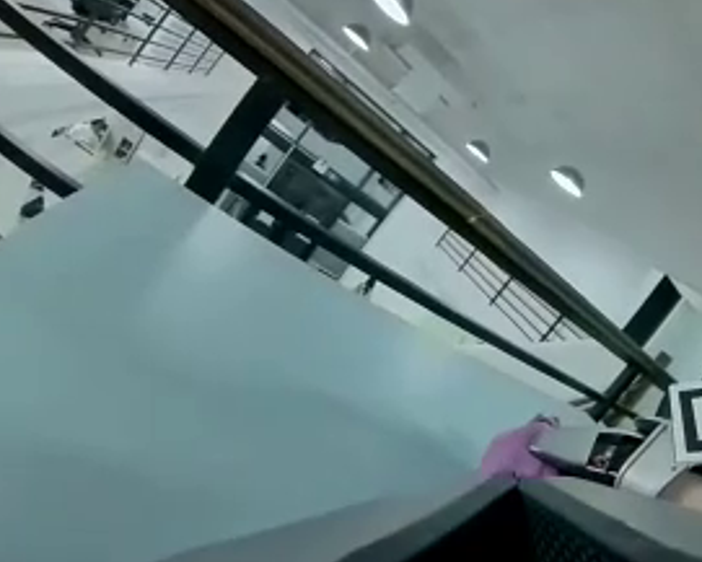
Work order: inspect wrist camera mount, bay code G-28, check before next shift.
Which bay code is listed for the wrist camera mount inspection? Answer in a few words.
Bay code G-28
Quick one: point x=312, y=177 or point x=296, y=506, which is farther out from the camera?
Point x=312, y=177
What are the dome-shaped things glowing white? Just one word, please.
Lamps
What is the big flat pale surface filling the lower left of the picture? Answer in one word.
Table
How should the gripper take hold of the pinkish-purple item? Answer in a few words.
Gently, with a light pinch
Tell me how far into the scene the cloth at x=519, y=446 sits, measured from the camera.
0.30m
